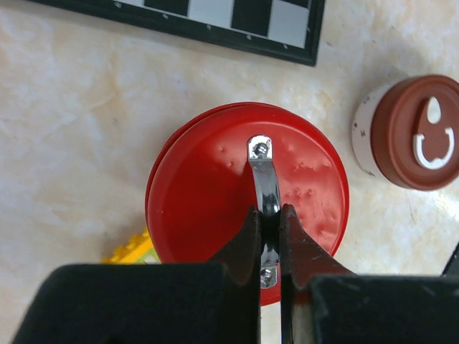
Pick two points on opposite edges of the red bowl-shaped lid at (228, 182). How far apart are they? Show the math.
True size ≈ 9.7 cm
Edges: (147, 187), (345, 175)
Size in the image = √((345 − 147)² + (187 − 175)²) = 198 px
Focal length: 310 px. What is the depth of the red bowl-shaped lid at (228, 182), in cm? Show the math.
Distance = focal length × true size / size in the image = 310 × 9.7 / 198 = 15.2 cm
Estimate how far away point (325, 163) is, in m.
0.158
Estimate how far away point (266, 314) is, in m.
0.341
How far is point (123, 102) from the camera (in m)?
0.268
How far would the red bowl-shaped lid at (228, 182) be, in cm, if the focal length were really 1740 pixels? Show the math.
Distance = focal length × true size / size in the image = 1740 × 9.7 / 198 = 85.2 cm
